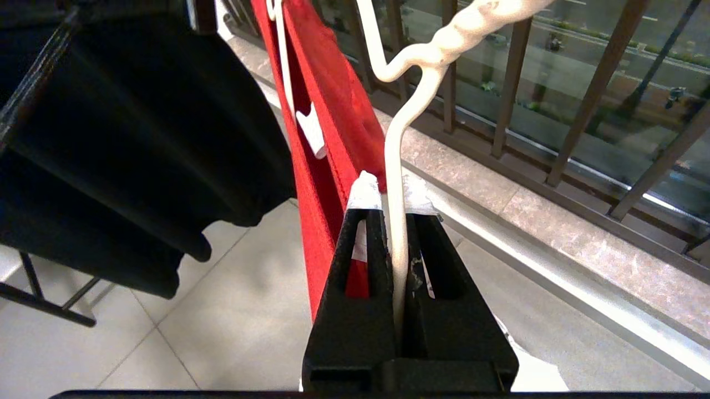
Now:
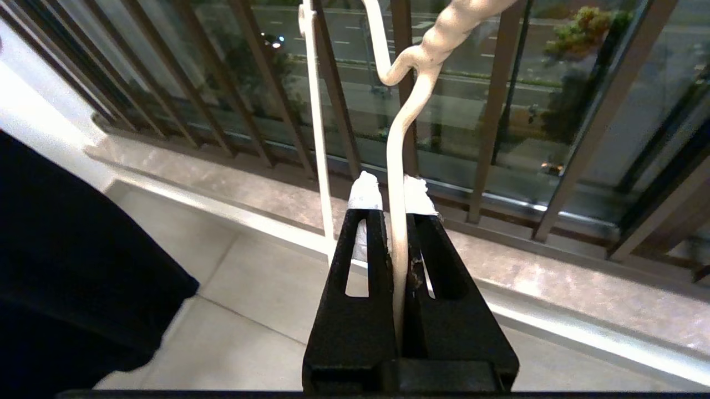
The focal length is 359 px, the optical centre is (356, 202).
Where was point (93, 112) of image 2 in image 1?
[225, 12]
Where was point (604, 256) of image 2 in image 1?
[682, 250]
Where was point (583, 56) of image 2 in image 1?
out of view
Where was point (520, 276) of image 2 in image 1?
[583, 247]
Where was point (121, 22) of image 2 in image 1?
out of view
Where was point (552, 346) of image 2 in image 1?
[595, 325]
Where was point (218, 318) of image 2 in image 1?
[295, 217]
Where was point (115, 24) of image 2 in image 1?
out of view
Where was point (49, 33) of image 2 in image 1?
out of view
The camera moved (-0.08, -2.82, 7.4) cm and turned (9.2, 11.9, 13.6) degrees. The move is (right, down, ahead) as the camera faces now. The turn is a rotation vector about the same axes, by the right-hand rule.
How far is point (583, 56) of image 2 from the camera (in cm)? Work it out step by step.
In image 1: out of view, so can't triangulate
Estimated depth ≈ 42.4 cm
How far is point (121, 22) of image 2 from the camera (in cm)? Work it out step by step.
In image 1: out of view, so can't triangulate
Estimated depth ≈ 75.8 cm
